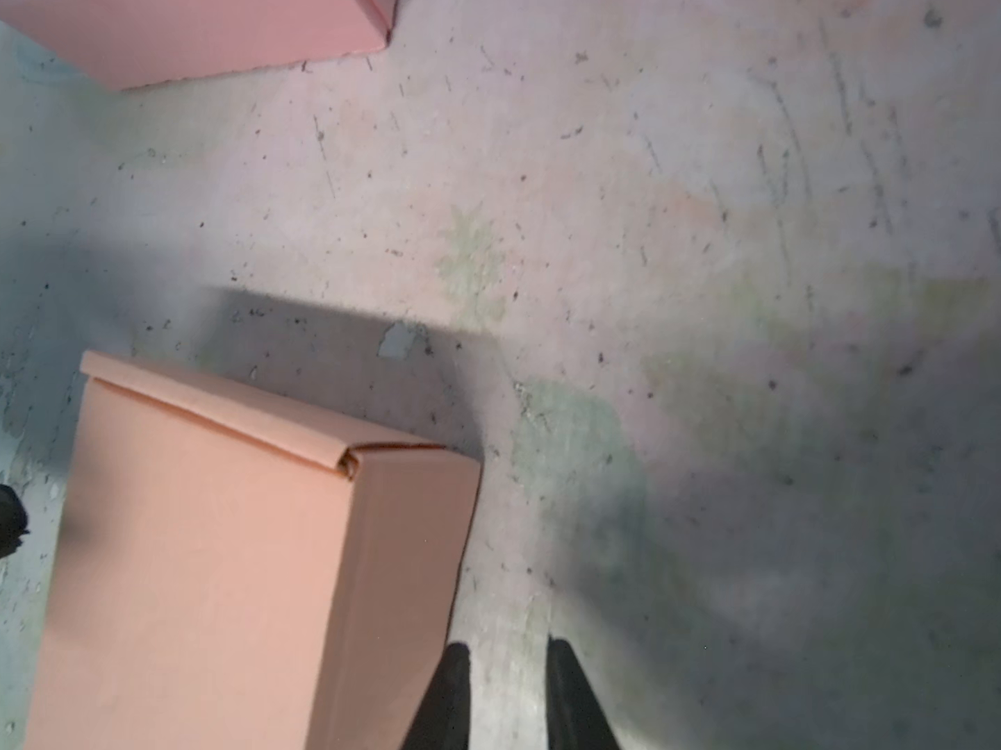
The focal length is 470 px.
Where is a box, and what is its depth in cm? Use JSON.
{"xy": [265, 527], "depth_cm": 10.5}
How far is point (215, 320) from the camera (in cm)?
17.6
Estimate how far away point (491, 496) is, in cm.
12.8
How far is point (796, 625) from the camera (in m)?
0.100
